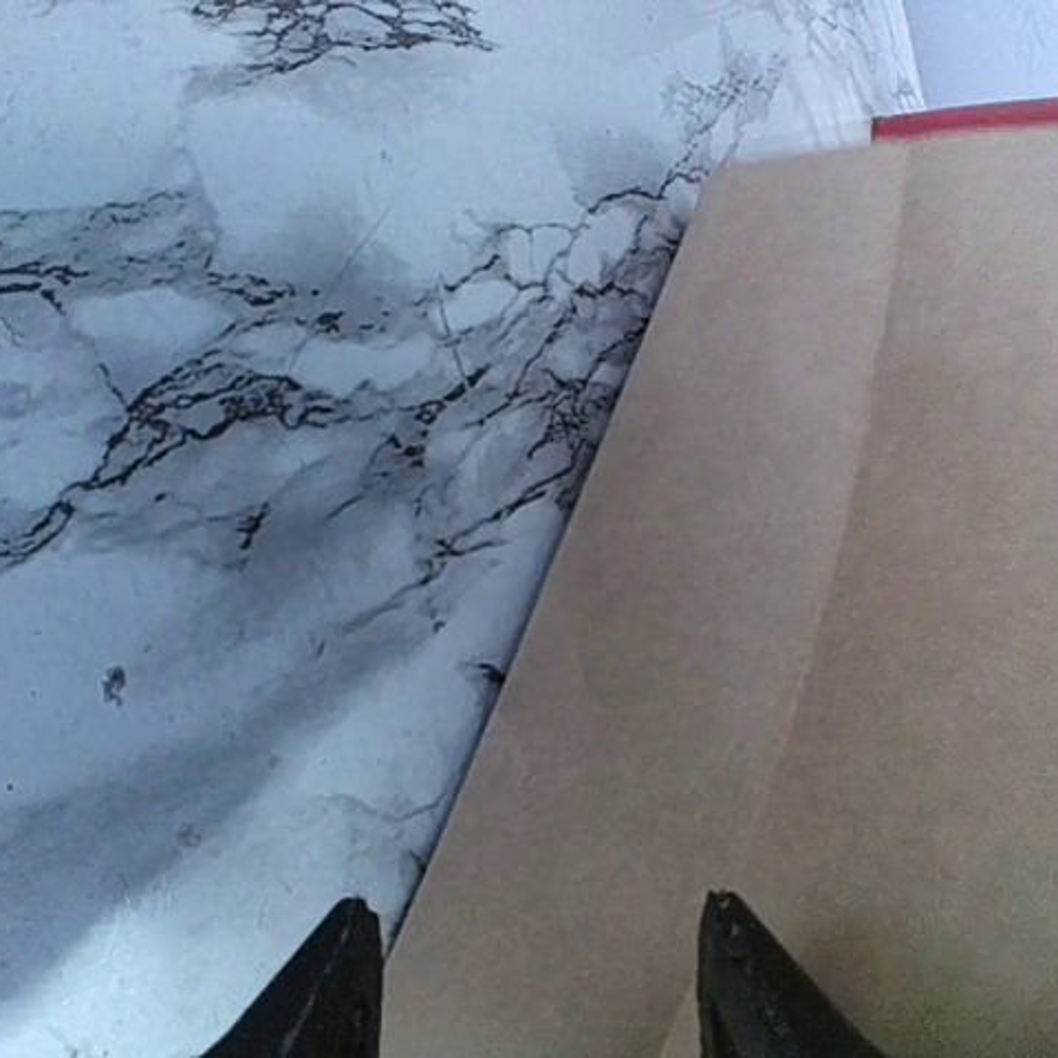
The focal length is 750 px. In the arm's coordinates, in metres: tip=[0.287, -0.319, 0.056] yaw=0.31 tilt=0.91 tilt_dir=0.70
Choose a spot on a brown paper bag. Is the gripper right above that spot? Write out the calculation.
Brown paper bag: at (805, 618)
Spot straight below the gripper: (333, 822)
Error right in the image: about 0.049 m
Error up in the image: about 0.037 m
Image right, in the arm's axes = (cos(yaw), sin(yaw)) = (cos(0.31), sin(0.31)) = (0.952, 0.305)
Image up, in the arm's axes = (-sin(yaw), cos(yaw)) = (-0.305, 0.952)
Move = error right * image right + error up * image up = 0.049 * (0.952, 0.305) + 0.037 * (-0.305, 0.952) = (0.035, 0.050) m
New position = tip + move = (0.287, -0.319) + (0.035, 0.050) = (0.322, -0.269) m
Distance to move = sqrt(0.035^2 + 0.050^2) = 0.061 m
Lined up (within 0.02 m)? 0.061 >= 0.02, so no
